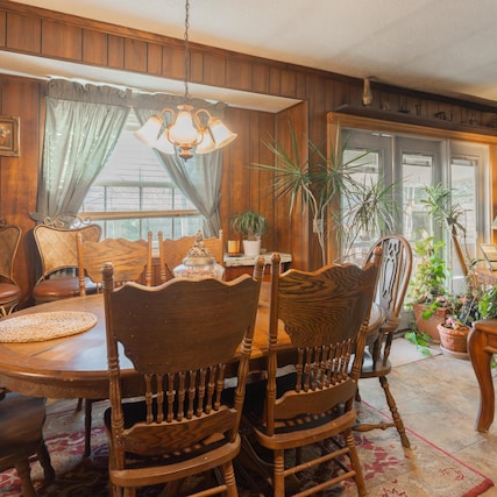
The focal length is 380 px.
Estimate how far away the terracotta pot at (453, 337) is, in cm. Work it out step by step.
Opposite edges: (437, 329), (469, 329)
Real size ≈ 27.8 cm
Size in pixels = 469 − 437 = 32 px
Distance = focal length × real size / size in pixels = 380 × 27.8 / 32 = 330.1 cm
